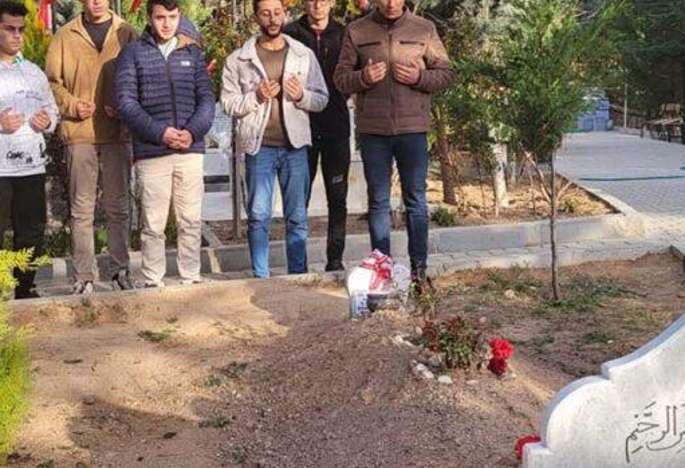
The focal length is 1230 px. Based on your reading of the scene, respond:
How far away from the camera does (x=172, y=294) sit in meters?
7.50

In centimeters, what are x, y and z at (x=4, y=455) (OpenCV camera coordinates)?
(-121, 79, 436)

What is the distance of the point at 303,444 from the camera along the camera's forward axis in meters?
5.25

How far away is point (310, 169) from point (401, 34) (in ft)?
4.05

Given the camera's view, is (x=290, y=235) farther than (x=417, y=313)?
Yes

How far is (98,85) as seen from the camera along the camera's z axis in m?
7.99

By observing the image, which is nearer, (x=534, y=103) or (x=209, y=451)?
(x=209, y=451)

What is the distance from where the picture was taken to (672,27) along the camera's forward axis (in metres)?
44.1

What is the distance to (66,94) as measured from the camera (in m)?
7.98

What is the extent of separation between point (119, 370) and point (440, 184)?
9021mm

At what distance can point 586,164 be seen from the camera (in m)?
22.9

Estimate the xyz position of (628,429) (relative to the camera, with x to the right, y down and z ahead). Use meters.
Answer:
(0.72, 0.49, 3.08)

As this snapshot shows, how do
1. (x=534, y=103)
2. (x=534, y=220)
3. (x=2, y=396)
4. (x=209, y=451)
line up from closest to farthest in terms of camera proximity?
(x=2, y=396)
(x=209, y=451)
(x=534, y=103)
(x=534, y=220)

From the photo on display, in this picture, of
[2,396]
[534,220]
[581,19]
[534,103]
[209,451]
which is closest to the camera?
[2,396]

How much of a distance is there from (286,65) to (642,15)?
125 feet

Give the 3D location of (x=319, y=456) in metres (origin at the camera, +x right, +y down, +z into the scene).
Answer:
(-0.09, 0.92, 5.06)

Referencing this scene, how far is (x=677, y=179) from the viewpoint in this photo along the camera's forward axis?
60.4 feet

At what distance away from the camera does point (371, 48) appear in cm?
791

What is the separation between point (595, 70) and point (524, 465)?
5387mm

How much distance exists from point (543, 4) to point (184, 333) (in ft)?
10.6

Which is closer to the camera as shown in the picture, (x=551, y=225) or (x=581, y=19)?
(x=551, y=225)

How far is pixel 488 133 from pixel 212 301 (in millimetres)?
3519

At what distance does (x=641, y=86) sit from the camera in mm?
50810
